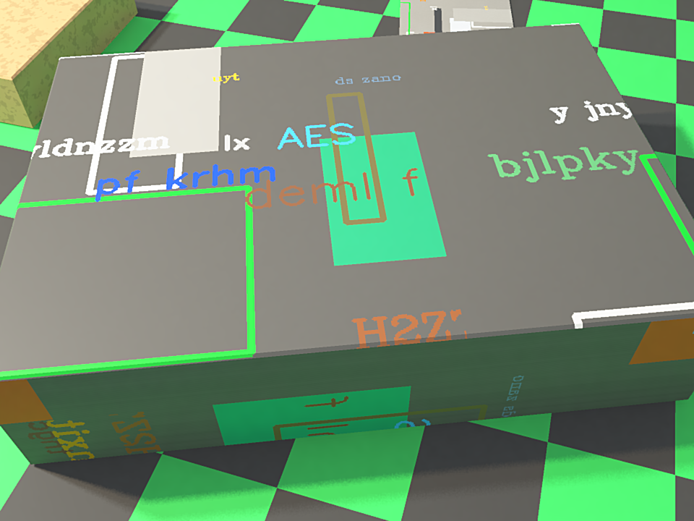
camera depth of point column 410, row 259 ... 0.187 m.
estimated depth of the box at column 337, row 244 ... 0.191 m.
line length the box at column 337, row 244 to point column 410, row 354 ... 0.037 m.
spatial distance point column 30, row 132 to point column 325, row 6 ... 0.153 m.
